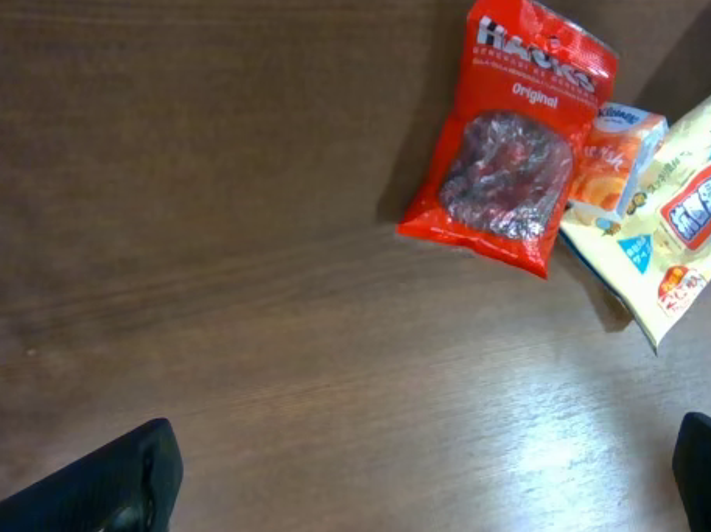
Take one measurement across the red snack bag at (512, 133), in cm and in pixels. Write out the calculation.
Actual size ≈ 15.7 cm
Edge pixels: (474, 251), (553, 13)
Size in the image = sqrt((553 - 474)^2 + (251 - 13)^2) = 251 px
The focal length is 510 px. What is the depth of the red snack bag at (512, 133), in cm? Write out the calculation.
Distance from the camera = focal length * actual size / size in the image = 510 * 15.7 / 251 = 31.9 cm
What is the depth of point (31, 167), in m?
0.273
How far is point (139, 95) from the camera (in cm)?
28.3
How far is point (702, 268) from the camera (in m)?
0.380
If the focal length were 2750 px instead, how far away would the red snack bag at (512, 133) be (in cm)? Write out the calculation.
Distance from the camera = focal length * actual size / size in the image = 2750 * 15.7 / 251 = 172.0 cm
